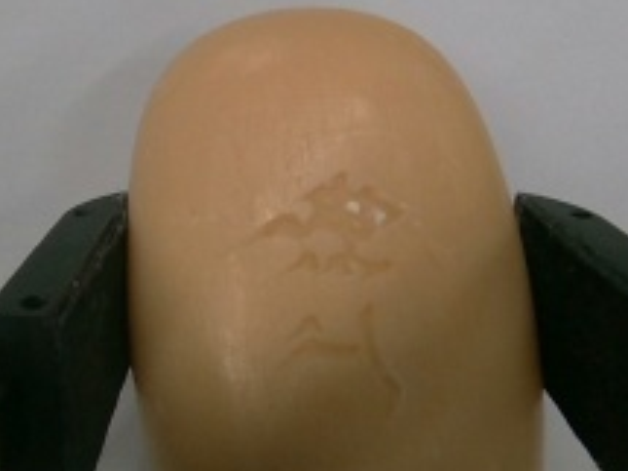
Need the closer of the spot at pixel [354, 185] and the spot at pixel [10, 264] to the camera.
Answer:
The spot at pixel [354, 185]
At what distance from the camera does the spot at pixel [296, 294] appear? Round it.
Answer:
3 inches
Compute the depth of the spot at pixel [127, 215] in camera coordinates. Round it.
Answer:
4 inches
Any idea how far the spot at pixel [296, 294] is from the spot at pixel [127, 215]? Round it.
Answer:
1 inch
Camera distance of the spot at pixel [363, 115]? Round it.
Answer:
3 inches
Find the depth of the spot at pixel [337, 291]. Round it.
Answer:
3 inches
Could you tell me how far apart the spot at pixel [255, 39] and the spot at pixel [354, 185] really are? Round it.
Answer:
1 inch
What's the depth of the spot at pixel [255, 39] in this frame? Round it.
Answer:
4 inches
